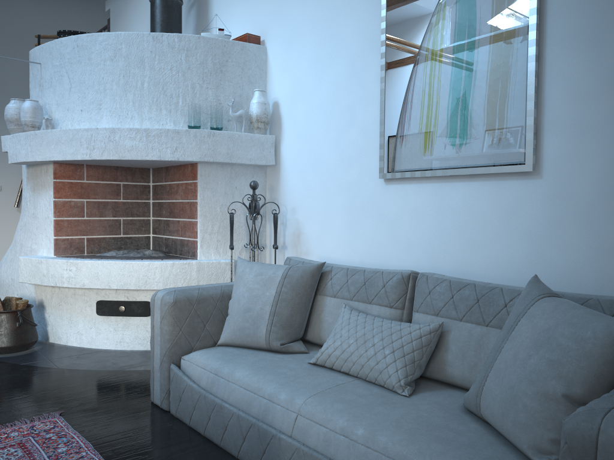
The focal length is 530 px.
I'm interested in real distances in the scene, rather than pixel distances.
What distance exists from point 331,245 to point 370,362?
1.56 m

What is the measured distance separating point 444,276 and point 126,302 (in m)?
2.50

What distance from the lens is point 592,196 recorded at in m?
2.33

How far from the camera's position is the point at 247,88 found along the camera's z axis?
13.4 feet

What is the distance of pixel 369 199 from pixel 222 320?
120cm

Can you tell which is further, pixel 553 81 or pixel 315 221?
pixel 315 221

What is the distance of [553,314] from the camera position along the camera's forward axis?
1.60 meters

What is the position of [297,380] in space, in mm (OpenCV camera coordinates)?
(-38, 615, 2168)

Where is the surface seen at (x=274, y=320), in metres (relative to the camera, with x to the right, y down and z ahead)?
(-0.16, 0.44, 2.58)

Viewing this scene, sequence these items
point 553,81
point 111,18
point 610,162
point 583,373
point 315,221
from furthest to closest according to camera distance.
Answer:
point 111,18
point 315,221
point 553,81
point 610,162
point 583,373

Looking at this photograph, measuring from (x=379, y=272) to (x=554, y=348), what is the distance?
1.04m

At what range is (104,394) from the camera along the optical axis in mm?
2945

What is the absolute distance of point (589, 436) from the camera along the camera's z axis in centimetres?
112

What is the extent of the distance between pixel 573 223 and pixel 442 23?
1278 millimetres

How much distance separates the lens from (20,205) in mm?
7378

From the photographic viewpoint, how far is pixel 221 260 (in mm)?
3929

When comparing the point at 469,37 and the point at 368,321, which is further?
the point at 469,37

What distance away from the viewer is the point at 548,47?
96.9 inches

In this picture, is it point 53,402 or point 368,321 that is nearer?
point 368,321

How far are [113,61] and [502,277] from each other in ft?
9.96

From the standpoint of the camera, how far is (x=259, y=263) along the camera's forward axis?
283cm

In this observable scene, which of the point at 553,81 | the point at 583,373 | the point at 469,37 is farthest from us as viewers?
the point at 469,37

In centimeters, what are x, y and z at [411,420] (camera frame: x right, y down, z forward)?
(35, 63, 176)
